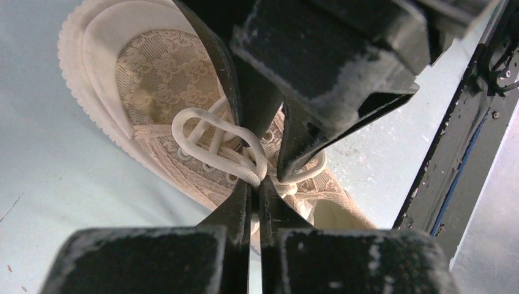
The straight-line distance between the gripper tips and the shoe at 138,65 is 0.089 meters.
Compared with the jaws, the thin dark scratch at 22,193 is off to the left.
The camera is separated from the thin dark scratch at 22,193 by 0.159 meters.
